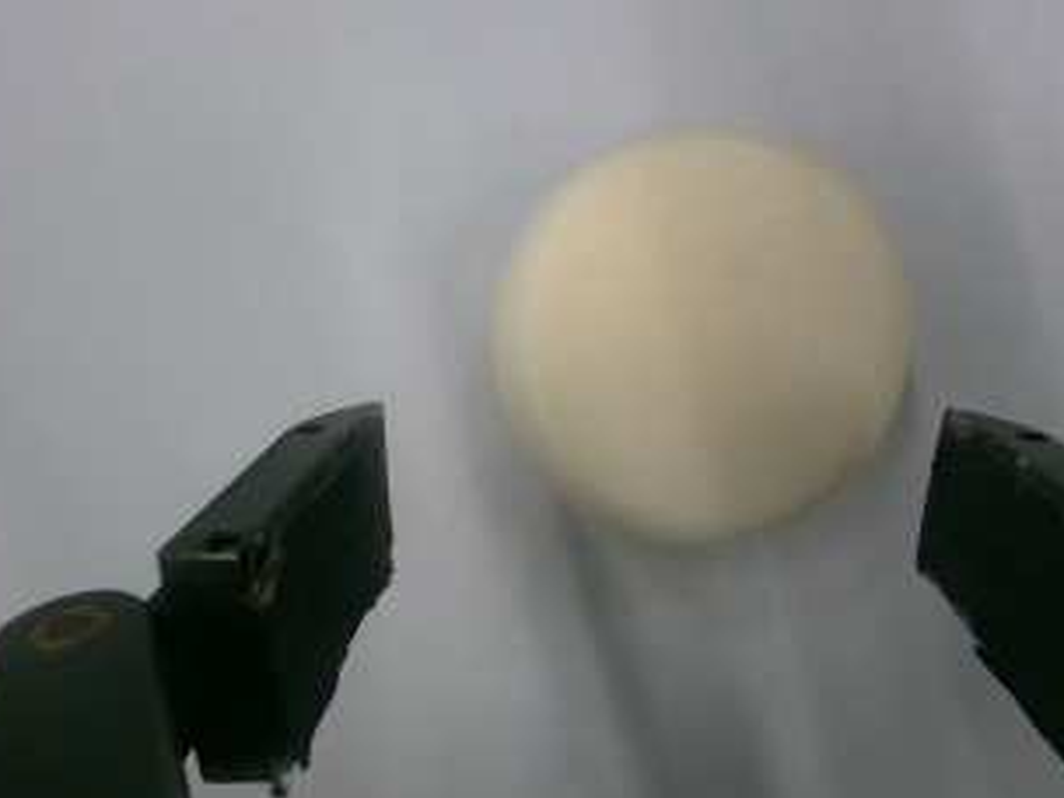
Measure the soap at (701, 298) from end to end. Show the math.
Real size ≈ 6.3 cm
Edges: (701, 131), (701, 544)
Size in the image = 544 - 131 = 413 px
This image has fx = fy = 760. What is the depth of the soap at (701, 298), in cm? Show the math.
Depth = focal length * real size / size in the image = 760 * 6.3 / 413 = 11.6 cm
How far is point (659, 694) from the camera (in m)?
0.150
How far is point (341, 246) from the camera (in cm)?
14.7
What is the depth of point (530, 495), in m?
0.149
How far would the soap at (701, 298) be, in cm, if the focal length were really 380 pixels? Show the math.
Depth = focal length * real size / size in the image = 380 * 6.3 / 413 = 5.8 cm
